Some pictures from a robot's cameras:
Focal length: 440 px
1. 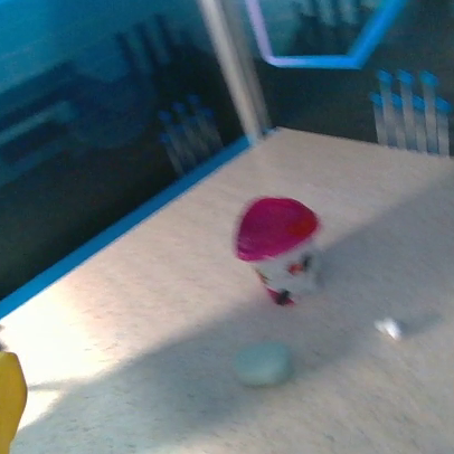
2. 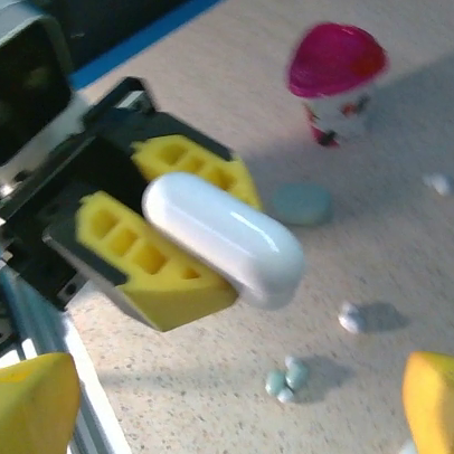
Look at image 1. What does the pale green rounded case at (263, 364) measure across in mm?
58 mm.

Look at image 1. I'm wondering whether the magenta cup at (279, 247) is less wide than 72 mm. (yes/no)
No.

